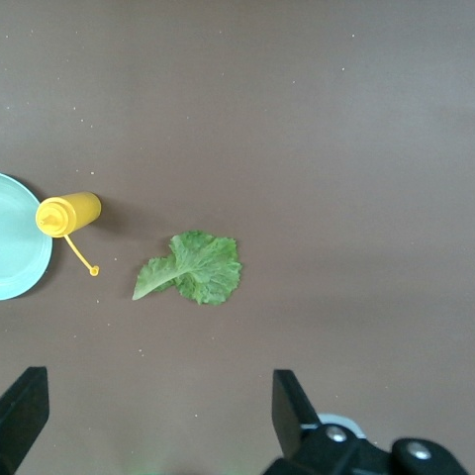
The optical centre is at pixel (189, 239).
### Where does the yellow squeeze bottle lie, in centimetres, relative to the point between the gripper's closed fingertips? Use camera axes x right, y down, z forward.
-13.5, -8.7, 27.0

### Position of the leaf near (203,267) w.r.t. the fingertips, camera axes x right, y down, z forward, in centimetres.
3.2, -1.7, 41.9

